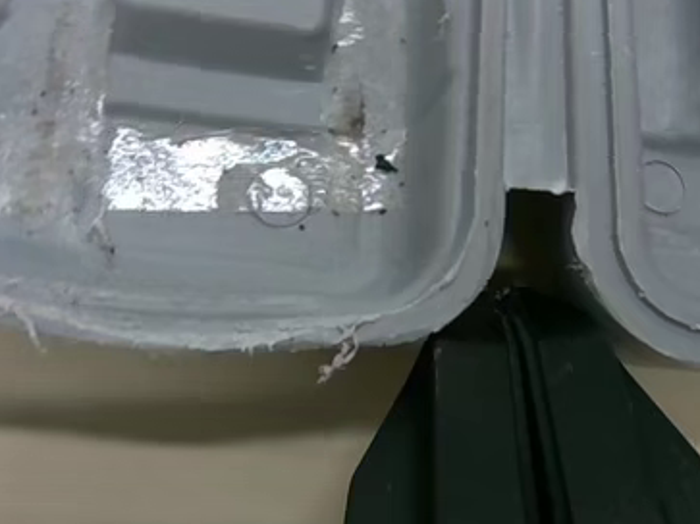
From where this photo was taken, how far away is pixel (x=216, y=22)?
a) 1.8in
b) 3.8in
b
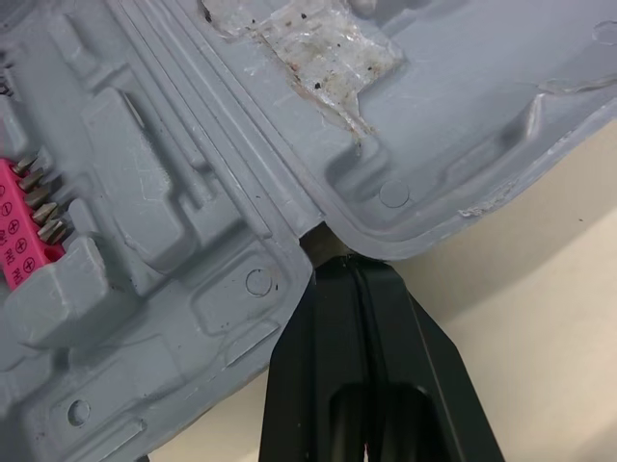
From where this photo was taken, how far away is pixel (x=589, y=86)?
a) 0.8in
b) 1.7in
c) 0.4in
d) 3.5in
d
